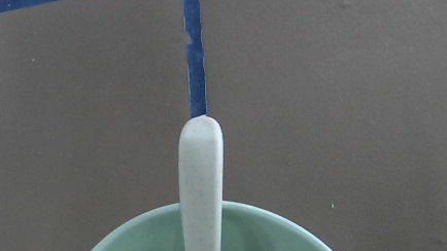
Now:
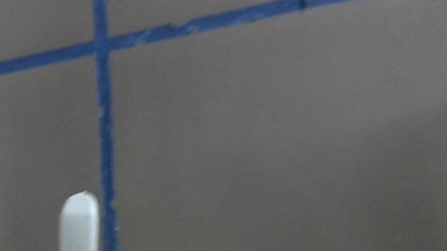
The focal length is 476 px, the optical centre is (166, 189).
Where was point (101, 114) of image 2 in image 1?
[190, 41]
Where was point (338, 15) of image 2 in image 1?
out of view
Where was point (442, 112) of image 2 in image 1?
out of view
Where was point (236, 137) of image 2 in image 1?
[356, 63]
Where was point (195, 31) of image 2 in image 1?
out of view
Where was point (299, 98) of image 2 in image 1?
[430, 18]
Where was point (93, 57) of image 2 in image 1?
out of view
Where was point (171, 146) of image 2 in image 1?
[277, 75]
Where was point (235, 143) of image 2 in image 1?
[355, 70]
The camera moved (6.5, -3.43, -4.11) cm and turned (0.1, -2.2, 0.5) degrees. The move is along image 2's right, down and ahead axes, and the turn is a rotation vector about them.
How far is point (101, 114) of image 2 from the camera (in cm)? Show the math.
Match in image 1: (190, 41)
Lens distortion: small
With the camera's turn undone = (190, 41) rotated by (-0.1, 2.2, -0.5) degrees = (207, 41)
Disparity in x = 207 - 101 = 106 px
Pixels from centre = 207 - 166 = 41 px
Depth = (focal length * move right - pixels from centre * move ahead) / disparity = (476 * 6.5 - 41 * (-4.11)) / 106 = (3094 - (-168.51)) / 106 = 3262.51 / 106 = 30.8 cm
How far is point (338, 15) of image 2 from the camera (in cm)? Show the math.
Match in image 1: out of view, so can't triangulate
Depth by eye ~ 27.7 cm
